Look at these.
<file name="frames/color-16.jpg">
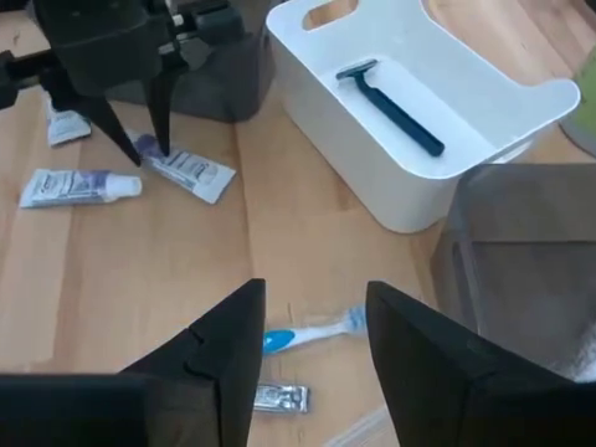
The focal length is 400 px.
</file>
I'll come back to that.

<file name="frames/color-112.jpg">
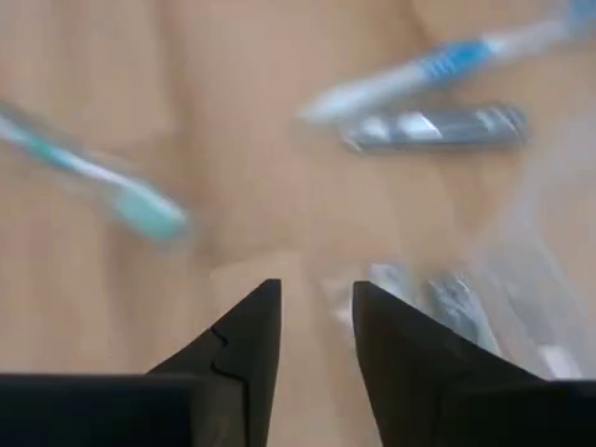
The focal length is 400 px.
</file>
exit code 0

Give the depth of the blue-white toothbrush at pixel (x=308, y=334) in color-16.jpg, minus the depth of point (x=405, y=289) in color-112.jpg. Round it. 0.08 meters.
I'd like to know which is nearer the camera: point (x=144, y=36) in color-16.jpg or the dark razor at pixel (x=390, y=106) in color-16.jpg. Point (x=144, y=36) in color-16.jpg.
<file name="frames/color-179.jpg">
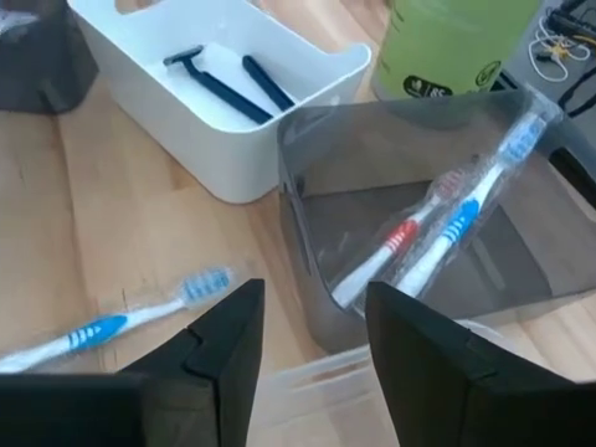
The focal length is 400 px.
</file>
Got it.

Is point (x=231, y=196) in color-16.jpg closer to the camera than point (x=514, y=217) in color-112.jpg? No.
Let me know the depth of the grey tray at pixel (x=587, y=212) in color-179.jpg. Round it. 0.27 meters.
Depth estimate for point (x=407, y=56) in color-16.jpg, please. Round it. 0.38 meters.
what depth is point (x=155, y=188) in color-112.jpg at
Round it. 0.21 meters.
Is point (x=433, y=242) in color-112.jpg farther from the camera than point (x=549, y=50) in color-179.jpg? No.
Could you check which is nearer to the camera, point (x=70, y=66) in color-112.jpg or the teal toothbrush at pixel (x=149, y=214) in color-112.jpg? The teal toothbrush at pixel (x=149, y=214) in color-112.jpg.
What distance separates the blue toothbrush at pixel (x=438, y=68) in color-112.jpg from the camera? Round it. 0.20 meters.
